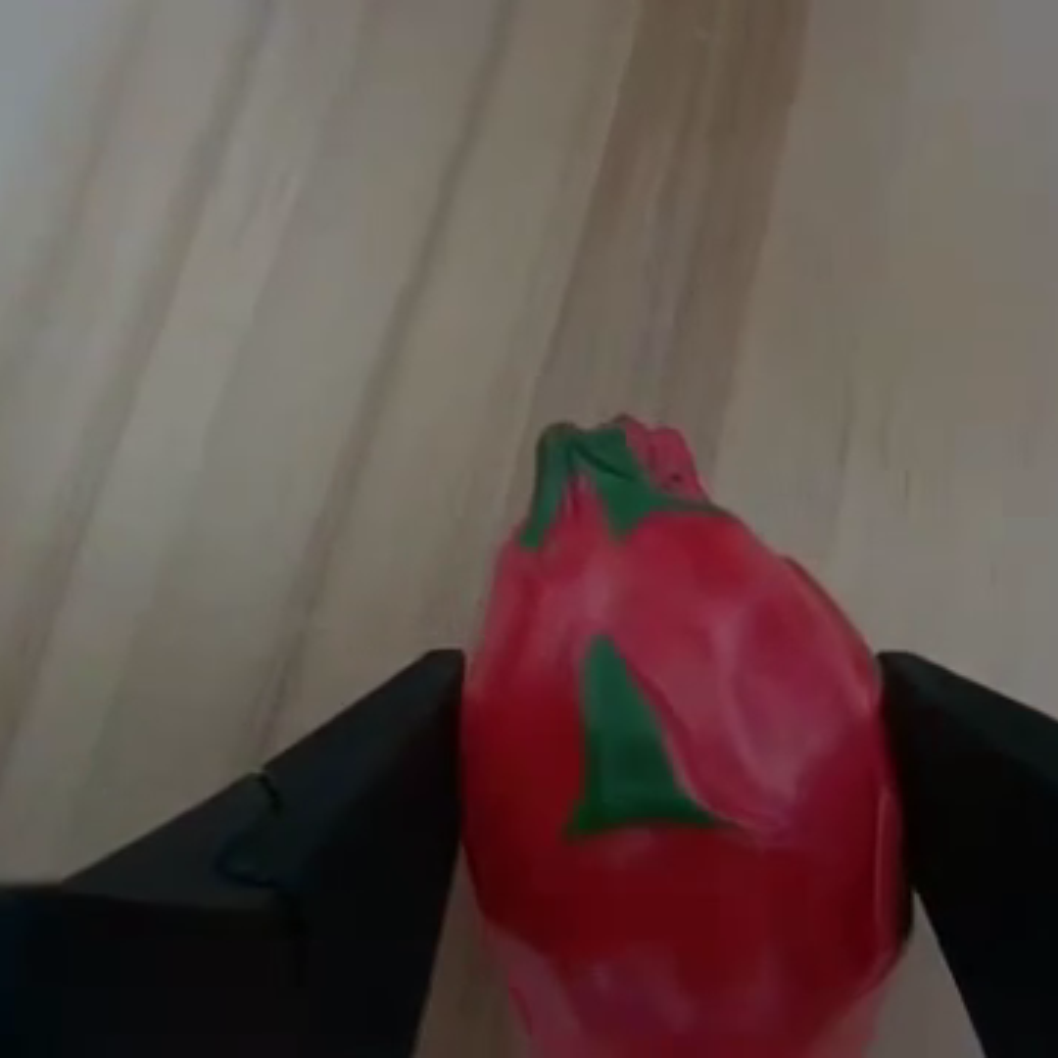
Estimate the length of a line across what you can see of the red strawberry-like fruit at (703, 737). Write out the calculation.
Physical span ≈ 4.0 cm
Endpoints: (463, 744), (886, 733)
Span in the image = √((886 − 463)² + (744 − 733)²) = 423 px
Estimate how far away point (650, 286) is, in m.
0.148
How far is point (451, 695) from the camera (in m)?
0.095
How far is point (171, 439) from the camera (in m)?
0.142
